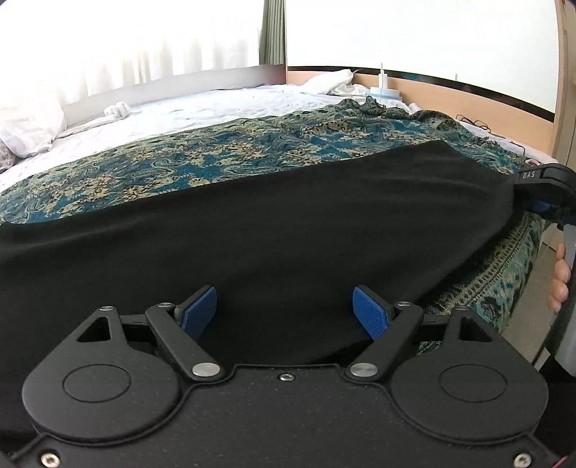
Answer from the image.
black pants pixel - <270, 230>
Distance (pixel <450, 201>, pixel <461, 67>) - 83.7 cm
